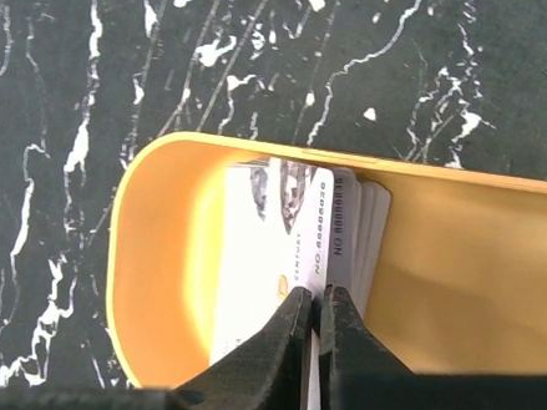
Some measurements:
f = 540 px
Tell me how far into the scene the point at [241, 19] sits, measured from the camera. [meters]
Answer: 0.228
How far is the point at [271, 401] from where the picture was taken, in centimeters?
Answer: 6.9
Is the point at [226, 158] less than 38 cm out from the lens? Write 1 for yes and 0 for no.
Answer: 1
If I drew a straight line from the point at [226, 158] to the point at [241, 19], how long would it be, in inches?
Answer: 2.4
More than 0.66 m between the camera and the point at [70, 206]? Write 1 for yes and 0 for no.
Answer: 0
